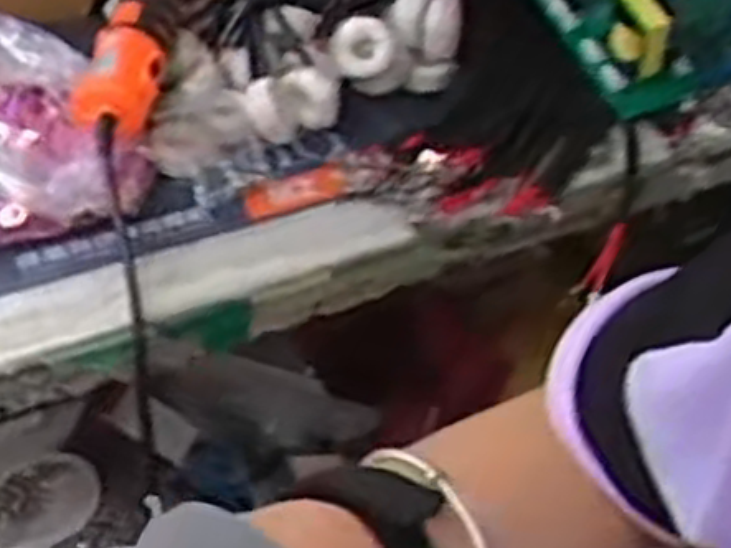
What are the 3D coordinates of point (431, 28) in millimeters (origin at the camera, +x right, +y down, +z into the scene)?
(43, -162, 819)

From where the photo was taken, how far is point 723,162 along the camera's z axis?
0.849 metres

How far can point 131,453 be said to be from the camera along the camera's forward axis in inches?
38.98

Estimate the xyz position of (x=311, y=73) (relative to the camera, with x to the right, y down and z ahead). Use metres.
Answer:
(-0.036, -0.131, 0.803)

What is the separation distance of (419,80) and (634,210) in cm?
16.7

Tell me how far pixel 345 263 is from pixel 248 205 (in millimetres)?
76

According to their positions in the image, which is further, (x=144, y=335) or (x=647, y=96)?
(x=647, y=96)

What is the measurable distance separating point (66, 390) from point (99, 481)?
14.88 inches

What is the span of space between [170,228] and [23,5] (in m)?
0.235

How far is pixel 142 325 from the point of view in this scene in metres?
0.665

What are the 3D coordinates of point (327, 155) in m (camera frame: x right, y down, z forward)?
(-0.025, -0.076, 0.791)

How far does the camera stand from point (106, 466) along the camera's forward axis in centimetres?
100.1

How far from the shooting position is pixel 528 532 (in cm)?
43.1

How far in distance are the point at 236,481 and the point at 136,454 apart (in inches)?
3.35

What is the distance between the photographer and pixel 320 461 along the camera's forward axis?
3.294ft

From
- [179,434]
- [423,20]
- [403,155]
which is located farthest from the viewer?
[179,434]

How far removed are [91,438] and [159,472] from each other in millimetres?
62

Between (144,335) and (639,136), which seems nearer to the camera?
(144,335)

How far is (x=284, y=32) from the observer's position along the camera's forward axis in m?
0.810

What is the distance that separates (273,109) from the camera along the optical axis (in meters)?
0.799

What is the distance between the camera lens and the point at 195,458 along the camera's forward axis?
0.992m

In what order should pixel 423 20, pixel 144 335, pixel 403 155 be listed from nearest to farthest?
pixel 144 335
pixel 403 155
pixel 423 20
